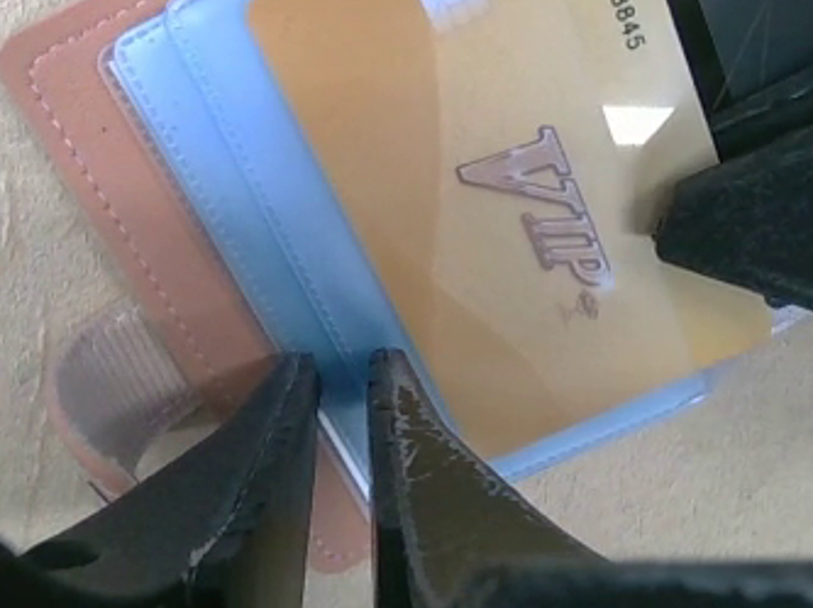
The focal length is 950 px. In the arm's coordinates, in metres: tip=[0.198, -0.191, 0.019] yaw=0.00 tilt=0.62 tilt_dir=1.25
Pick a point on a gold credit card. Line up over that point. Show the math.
Gold credit card: pixel (479, 179)
Where the gripper would land: (340, 370)
Offset right in the image: about 0.019 m
Offset up in the image: about 0.031 m
Image right, in the arm's axes = (cos(yaw), sin(yaw)) = (cos(0.00), sin(0.00)) = (1.000, 0.000)
Image up, in the arm's axes = (-sin(yaw), cos(yaw)) = (0.000, 1.000)
Move = offset right * image right + offset up * image up = 0.019 * (1.000, 0.000) + 0.031 * (0.000, 1.000) = (0.019, 0.031) m
Goal = tip + move = (0.198, -0.191) + (0.019, 0.031) = (0.217, -0.160) m
Length of the move = sqrt(0.019^2 + 0.031^2) = 0.036 m
Already lined up (within 0.02 m)? 0.036 >= 0.02, so no
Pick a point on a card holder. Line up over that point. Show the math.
Card holder: pixel (101, 94)
Where the gripper would land: (340, 370)
Offset right in the image: about -0.034 m
Offset up in the image: about 0.043 m
Image right, in the arm's axes = (cos(yaw), sin(yaw)) = (cos(0.00), sin(0.00)) = (1.000, 0.000)
Image up, in the arm's axes = (-sin(yaw), cos(yaw)) = (0.000, 1.000)
Move = offset right * image right + offset up * image up = -0.034 * (1.000, 0.000) + 0.043 * (0.000, 1.000) = (-0.034, 0.043) m
Goal = tip + move = (0.198, -0.191) + (-0.034, 0.043) = (0.164, -0.148) m
Length of the move = sqrt((-0.034)^2 + 0.043^2) = 0.055 m
Already lined up (within 0.02 m)? 0.055 >= 0.02, so no
